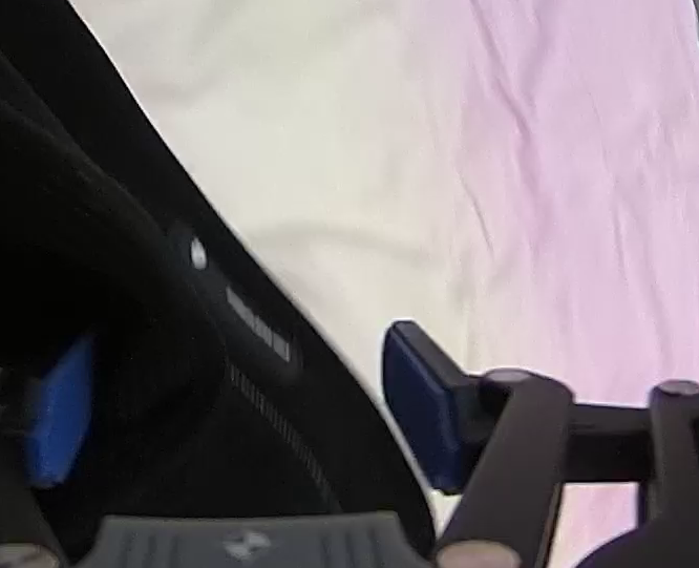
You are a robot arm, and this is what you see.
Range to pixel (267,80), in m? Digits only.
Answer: 0.254
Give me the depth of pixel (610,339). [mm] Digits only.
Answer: 470
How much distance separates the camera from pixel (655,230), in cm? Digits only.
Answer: 53.2
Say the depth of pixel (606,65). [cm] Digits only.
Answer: 49.8
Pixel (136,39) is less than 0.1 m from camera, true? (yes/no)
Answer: no
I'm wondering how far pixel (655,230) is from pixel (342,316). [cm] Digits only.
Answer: 34.0
